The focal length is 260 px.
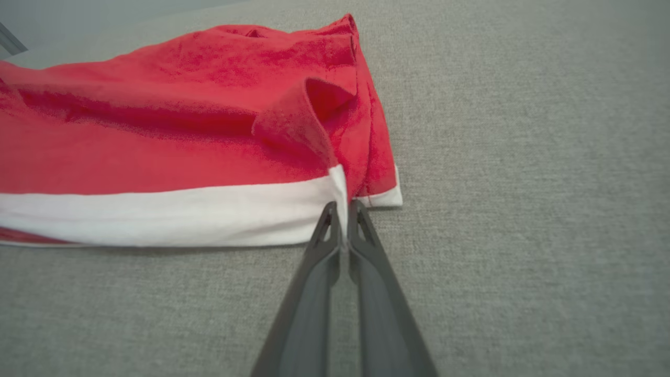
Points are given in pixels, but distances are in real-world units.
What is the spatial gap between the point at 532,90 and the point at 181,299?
0.670ft

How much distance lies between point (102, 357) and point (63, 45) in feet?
1.373

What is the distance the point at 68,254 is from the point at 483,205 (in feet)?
0.659

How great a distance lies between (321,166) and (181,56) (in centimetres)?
13.8

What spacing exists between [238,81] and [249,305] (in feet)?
0.416

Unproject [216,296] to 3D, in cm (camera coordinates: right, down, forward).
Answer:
(-4.9, 4.4, 10.6)

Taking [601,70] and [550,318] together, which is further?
[601,70]

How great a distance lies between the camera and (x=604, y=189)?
107mm

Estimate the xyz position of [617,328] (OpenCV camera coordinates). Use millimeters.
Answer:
(95, 47, 82)

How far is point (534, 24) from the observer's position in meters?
0.181

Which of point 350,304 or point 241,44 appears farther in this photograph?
point 241,44

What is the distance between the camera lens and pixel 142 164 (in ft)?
0.438

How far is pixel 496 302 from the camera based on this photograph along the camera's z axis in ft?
0.301

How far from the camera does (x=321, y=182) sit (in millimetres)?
112

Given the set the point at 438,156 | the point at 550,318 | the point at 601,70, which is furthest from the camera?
the point at 601,70

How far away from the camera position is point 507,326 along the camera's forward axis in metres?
0.088

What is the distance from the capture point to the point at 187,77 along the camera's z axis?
0.167 metres

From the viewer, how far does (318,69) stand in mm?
152

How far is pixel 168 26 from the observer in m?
0.278

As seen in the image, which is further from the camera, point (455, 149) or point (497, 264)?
point (455, 149)

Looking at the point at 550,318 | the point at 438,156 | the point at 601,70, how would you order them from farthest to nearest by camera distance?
the point at 601,70 → the point at 438,156 → the point at 550,318

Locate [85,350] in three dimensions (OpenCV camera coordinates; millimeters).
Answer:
(-106, 68, 103)

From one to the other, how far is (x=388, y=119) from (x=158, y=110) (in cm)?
12.4
